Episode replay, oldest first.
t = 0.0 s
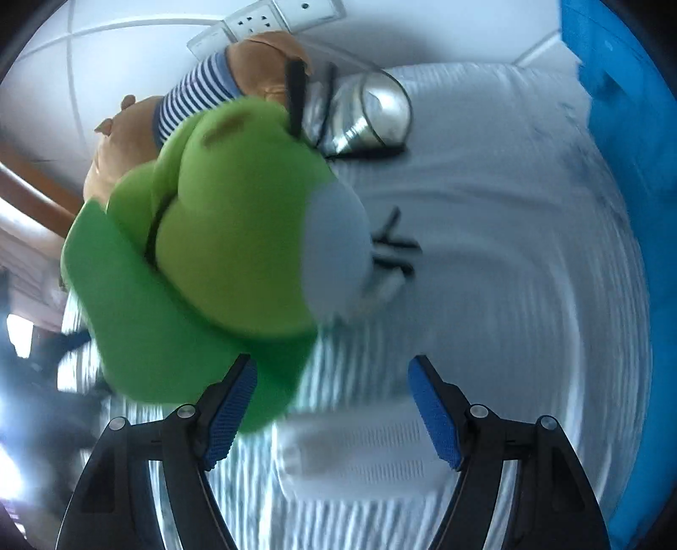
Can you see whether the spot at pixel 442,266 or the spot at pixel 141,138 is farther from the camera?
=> the spot at pixel 141,138
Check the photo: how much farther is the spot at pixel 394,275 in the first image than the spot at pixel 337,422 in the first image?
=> It's 3.8 cm deeper.
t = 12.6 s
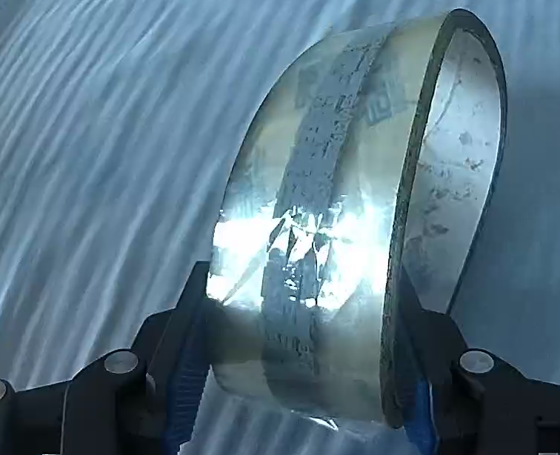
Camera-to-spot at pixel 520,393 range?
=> 6.8 cm or so.
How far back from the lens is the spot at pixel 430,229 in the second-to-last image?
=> Depth: 18.2 cm.
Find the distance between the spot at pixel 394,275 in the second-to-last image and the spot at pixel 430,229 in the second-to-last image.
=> ~4.6 cm
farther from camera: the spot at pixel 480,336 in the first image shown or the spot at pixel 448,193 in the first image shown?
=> The spot at pixel 448,193 in the first image shown.
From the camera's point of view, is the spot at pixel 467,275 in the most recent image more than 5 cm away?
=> Yep.
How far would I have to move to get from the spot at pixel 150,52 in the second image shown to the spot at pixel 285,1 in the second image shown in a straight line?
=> 5.9 cm
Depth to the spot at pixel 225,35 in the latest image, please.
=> Roughly 16.6 cm.
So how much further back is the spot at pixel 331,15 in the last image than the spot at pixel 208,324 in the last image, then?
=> It's 6.6 cm farther away.
